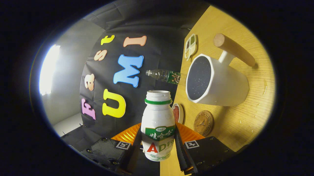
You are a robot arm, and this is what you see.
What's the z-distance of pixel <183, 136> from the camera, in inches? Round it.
3 in
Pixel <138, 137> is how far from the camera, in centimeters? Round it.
9 cm
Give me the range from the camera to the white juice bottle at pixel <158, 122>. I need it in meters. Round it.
0.10 m
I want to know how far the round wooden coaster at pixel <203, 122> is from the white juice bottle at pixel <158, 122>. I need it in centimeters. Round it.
16 cm
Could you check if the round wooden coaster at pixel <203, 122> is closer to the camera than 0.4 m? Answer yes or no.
yes
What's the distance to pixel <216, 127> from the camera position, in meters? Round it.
0.13 m
